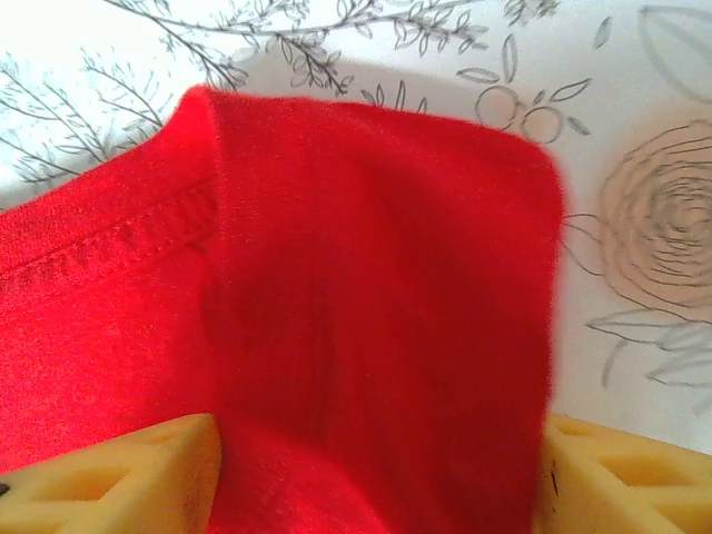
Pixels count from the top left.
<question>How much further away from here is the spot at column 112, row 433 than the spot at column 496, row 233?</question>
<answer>2.2 centimeters</answer>
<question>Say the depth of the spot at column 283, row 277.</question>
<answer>10.0 centimeters</answer>
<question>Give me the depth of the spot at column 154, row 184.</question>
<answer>10.9 centimeters</answer>
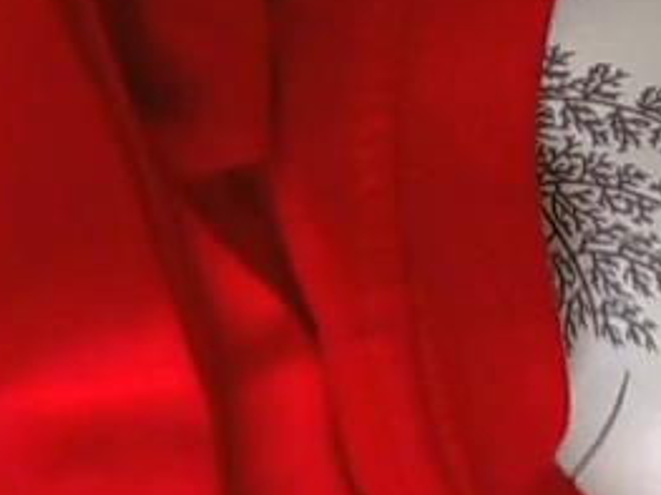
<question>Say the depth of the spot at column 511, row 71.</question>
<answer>12.7 centimeters</answer>
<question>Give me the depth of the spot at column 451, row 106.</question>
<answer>12.7 centimeters</answer>
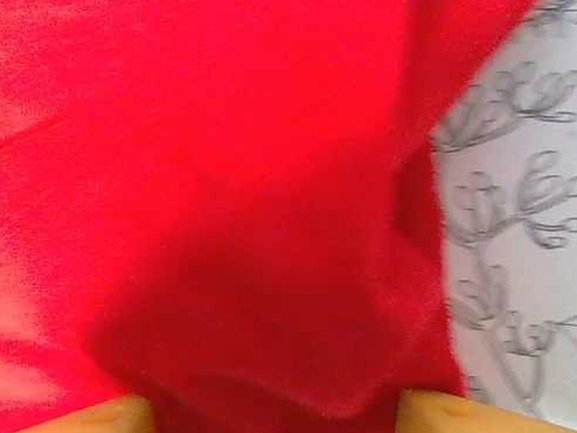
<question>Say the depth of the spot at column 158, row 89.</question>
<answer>10.5 centimeters</answer>
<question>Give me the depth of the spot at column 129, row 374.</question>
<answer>9.7 centimeters</answer>
